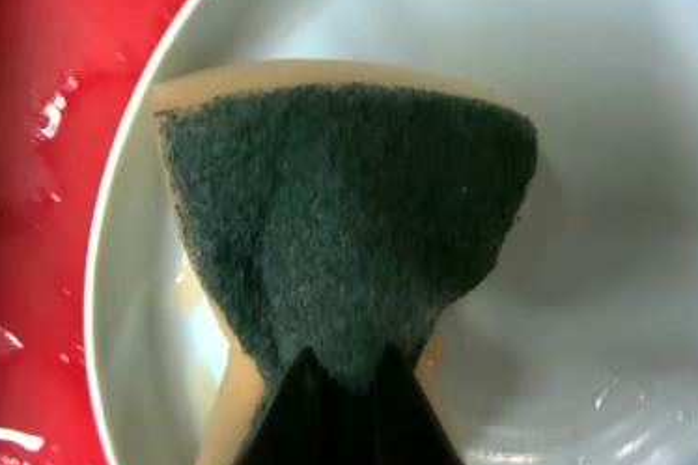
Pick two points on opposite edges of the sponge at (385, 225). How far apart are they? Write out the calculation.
Real size ≈ 4.7 cm
Endpoints: (182, 230), (512, 223)
Size in pixels = sqrt((512 - 182)^2 + (230 - 223)^2) = 330 px
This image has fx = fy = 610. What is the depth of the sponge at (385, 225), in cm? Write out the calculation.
Depth = focal length * real size / size in pixels = 610 * 4.7 / 330 = 8.7 cm
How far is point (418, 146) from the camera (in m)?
0.08
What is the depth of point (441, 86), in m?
0.12
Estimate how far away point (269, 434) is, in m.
0.07
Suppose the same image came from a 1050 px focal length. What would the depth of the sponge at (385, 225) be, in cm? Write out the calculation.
Depth = focal length * real size / size in pixels = 1050 * 4.7 / 330 = 15.0 cm
